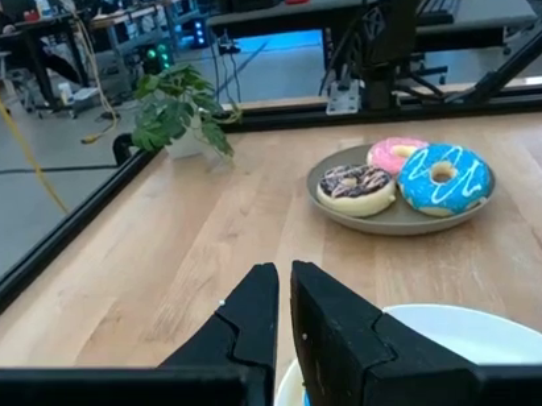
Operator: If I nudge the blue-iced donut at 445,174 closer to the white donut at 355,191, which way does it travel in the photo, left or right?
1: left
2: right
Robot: 1
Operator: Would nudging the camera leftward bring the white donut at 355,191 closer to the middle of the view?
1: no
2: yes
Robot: 1
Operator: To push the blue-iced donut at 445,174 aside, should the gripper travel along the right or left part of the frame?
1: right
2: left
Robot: 1
